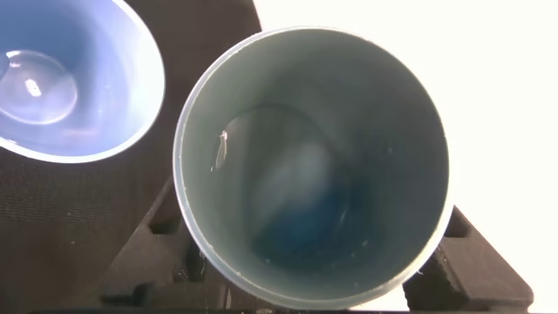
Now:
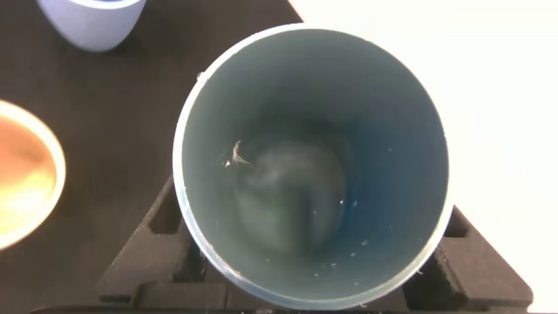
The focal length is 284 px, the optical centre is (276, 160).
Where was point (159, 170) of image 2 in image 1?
[69, 294]
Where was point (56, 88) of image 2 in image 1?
out of view
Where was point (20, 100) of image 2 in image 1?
out of view
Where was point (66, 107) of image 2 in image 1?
out of view
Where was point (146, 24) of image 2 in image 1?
hidden
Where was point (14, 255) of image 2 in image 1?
out of view
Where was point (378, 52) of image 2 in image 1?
on the gripper
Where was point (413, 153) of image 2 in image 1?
on the gripper
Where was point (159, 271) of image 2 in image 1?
on the gripper
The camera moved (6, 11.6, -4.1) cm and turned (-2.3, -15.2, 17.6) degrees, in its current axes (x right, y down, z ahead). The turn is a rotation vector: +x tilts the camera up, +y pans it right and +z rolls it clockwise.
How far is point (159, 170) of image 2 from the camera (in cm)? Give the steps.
Same point in image 1: (69, 294)
Lens distortion: small
Corrected for the turn = (69, 294) rotated by (2.3, 15.2, -17.6) degrees = (209, 303)
Disparity in y = 303 − 170 = 133 px
Pixels from centre = 303 − 160 = 143 px
Depth = (focal length × move down − pixels from centre × move ahead) / disparity = (284 × 11.6 − 143 × (-4.1)) / 133 = (3294.4 − (-586.3)) / 133 = 3880.7 / 133 = 29.2 cm
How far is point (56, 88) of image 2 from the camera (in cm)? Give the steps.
Same point in image 1: out of view, so can't triangulate
Depth ≈ 24.6 cm
